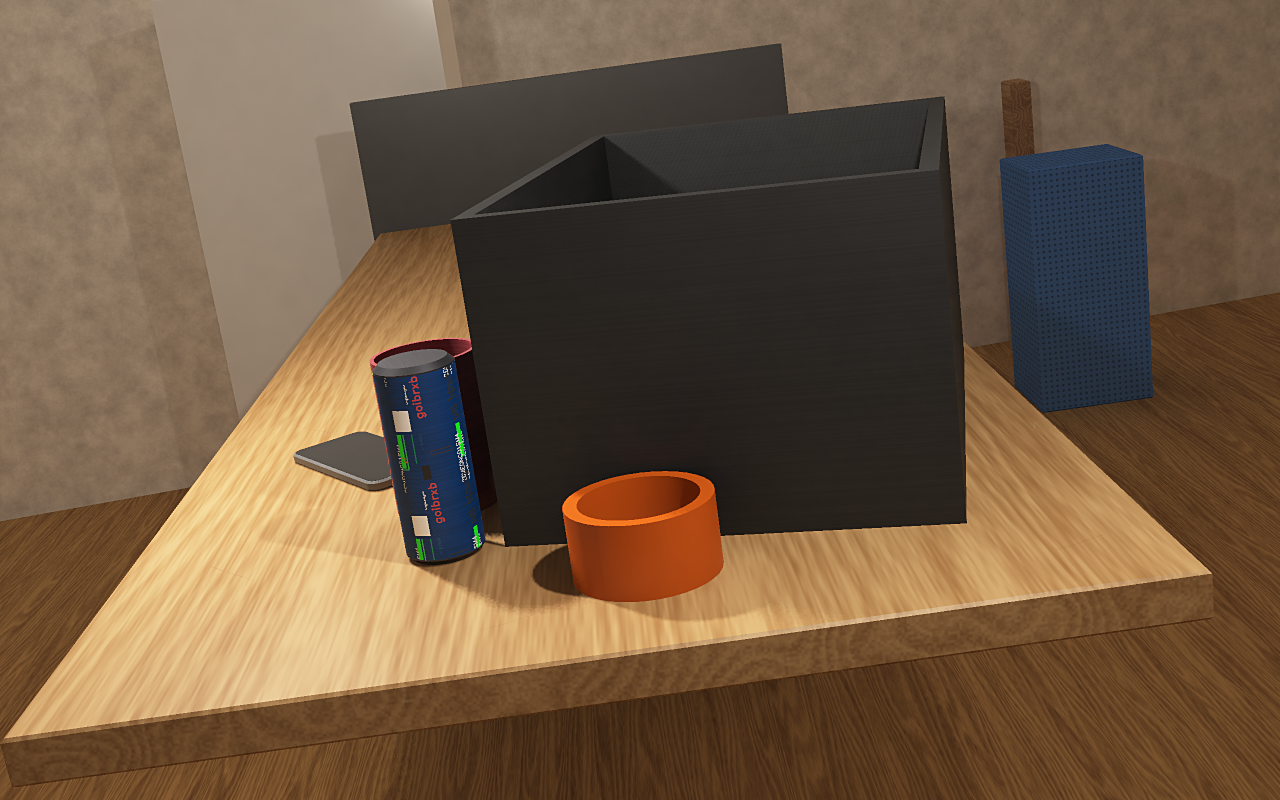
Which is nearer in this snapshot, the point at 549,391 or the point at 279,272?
the point at 549,391

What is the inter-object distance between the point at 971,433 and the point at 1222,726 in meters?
1.294

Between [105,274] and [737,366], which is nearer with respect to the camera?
[737,366]

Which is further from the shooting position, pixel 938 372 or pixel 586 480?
pixel 586 480

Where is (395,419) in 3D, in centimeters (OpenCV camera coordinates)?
(-15.5, 1.2, 96.5)

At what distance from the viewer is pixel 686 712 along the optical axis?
95.41 inches

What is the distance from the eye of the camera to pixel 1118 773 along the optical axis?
2088 mm

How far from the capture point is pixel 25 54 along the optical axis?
143.57 inches

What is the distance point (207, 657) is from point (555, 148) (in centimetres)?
163.1

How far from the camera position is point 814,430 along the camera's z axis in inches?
37.12

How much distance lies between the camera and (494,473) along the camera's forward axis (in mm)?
994

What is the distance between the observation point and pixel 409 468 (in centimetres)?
97.3

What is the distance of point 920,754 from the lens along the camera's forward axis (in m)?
2.205

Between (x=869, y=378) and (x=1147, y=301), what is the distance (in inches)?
112.09

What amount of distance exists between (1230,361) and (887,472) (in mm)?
3181

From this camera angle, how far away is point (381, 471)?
1.180 metres

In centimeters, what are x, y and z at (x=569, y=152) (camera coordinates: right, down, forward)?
(-5.7, -19.9, 122.4)
